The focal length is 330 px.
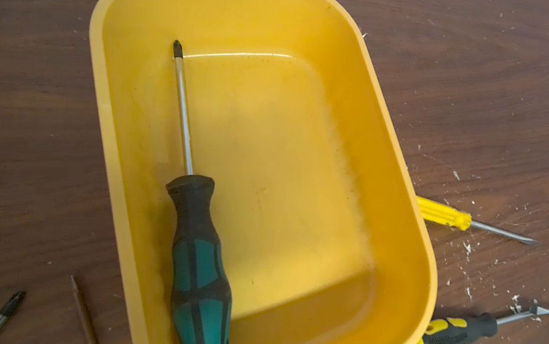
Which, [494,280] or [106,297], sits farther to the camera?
[494,280]

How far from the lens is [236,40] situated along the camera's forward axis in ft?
0.93

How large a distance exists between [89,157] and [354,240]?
7.42 inches

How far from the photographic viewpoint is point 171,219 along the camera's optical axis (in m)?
0.24

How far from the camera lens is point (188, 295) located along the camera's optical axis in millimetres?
203

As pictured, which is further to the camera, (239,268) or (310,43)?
(310,43)

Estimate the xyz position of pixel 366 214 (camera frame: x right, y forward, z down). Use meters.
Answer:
(0.074, 0.257, 0.032)

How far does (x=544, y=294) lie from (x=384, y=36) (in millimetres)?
295

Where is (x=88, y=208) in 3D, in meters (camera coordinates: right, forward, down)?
(-0.110, 0.243, 0.021)

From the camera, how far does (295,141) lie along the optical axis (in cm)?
27.6

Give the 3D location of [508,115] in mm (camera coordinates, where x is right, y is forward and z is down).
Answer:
(276, 344, -63)

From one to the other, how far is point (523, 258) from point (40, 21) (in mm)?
440

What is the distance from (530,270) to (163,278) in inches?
12.65

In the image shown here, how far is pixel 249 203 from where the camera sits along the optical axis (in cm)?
25.5

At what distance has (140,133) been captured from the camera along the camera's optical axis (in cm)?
25.2

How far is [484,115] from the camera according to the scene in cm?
33.5

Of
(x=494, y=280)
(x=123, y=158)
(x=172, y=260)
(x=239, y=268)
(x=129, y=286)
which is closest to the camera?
(x=129, y=286)

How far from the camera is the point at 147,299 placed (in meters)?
0.18

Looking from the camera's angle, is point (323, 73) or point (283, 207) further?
point (323, 73)

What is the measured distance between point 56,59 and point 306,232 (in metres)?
0.20

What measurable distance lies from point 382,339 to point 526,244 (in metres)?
0.21

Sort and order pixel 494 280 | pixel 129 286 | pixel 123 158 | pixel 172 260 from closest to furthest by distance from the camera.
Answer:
pixel 129 286, pixel 123 158, pixel 172 260, pixel 494 280

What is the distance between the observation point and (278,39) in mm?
287
